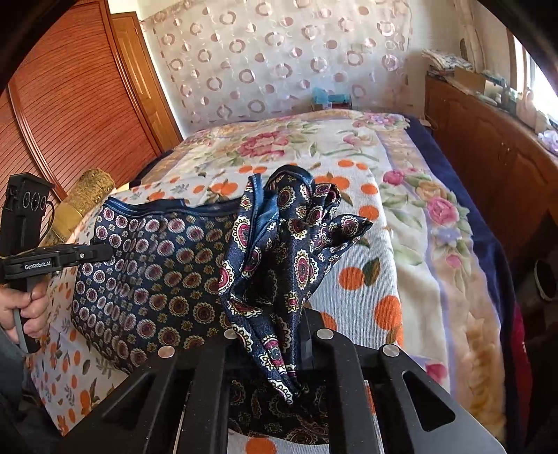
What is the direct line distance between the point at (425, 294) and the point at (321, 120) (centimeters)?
Approx. 98 cm.
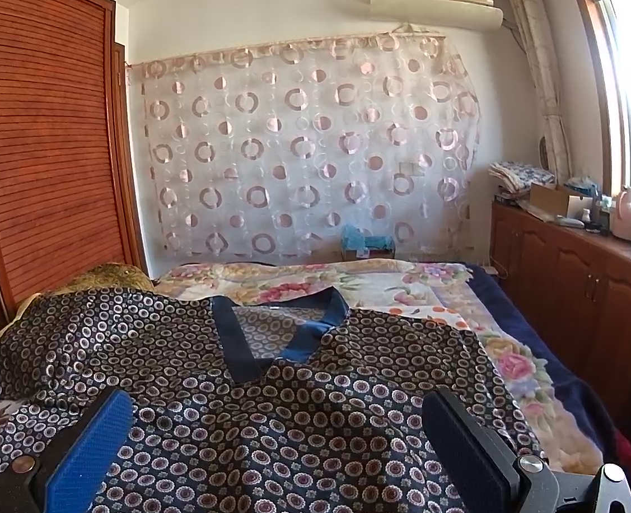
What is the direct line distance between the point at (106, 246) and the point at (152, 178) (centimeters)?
Approx. 114 cm.
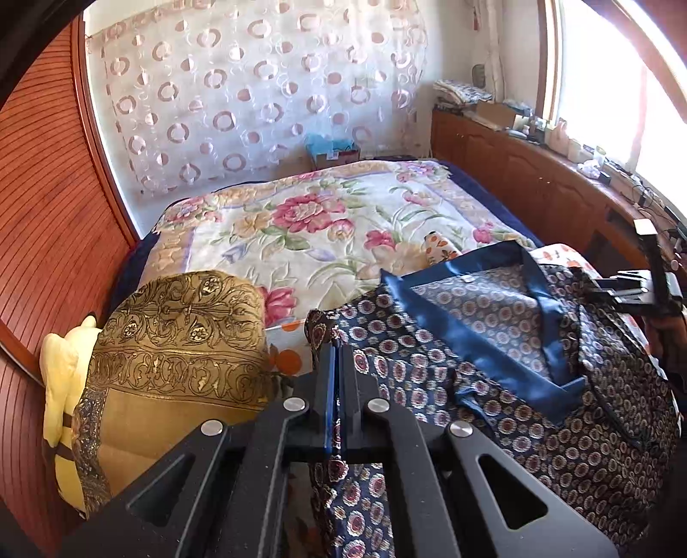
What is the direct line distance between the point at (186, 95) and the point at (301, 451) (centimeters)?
Approx. 184 cm.
